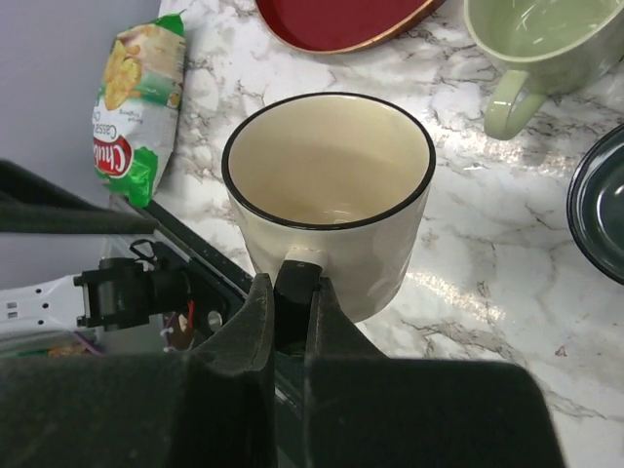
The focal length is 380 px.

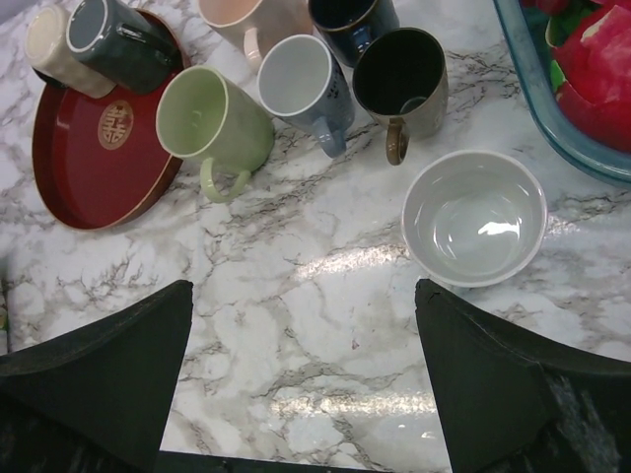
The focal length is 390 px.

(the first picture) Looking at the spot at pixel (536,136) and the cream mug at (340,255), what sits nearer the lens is the cream mug at (340,255).
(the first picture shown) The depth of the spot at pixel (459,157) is thirty-two centimetres.
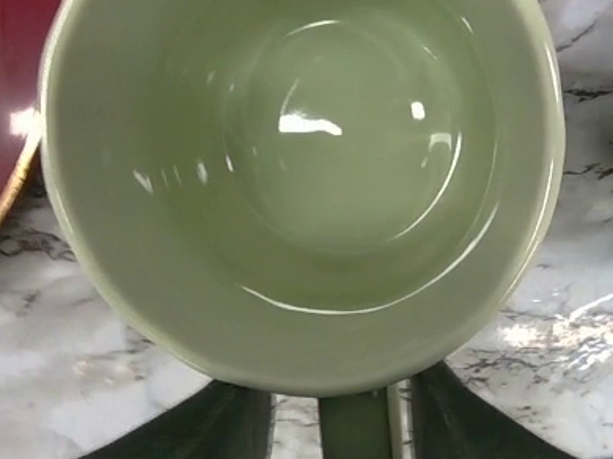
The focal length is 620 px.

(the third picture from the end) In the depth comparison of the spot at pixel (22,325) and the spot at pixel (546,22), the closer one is the spot at pixel (546,22).
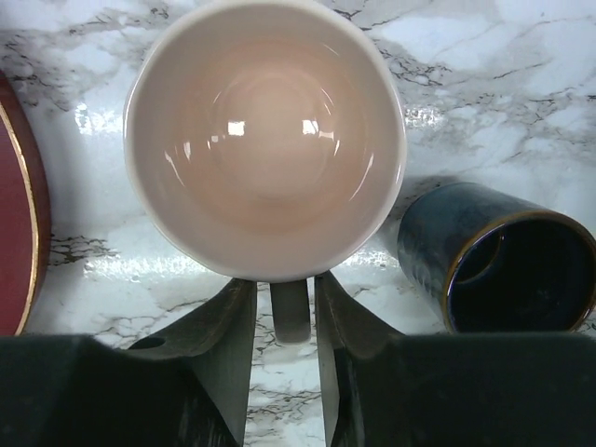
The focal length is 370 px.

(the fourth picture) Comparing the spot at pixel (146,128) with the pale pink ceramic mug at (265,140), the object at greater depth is the pale pink ceramic mug at (265,140).
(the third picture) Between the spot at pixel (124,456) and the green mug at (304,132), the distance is ten centimetres.
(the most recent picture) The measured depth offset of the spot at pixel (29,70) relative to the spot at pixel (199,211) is five centimetres.
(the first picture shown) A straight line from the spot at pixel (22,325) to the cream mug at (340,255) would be forty-three centimetres long.
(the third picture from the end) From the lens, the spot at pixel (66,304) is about fifty-four centimetres away.
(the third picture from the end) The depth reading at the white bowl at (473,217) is thirty-two centimetres.
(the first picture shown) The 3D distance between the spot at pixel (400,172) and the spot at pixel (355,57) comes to twenty-five centimetres.
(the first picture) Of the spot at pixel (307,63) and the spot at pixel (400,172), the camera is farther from the spot at pixel (307,63).
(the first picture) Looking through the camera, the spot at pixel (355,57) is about thirty-eight centimetres away.
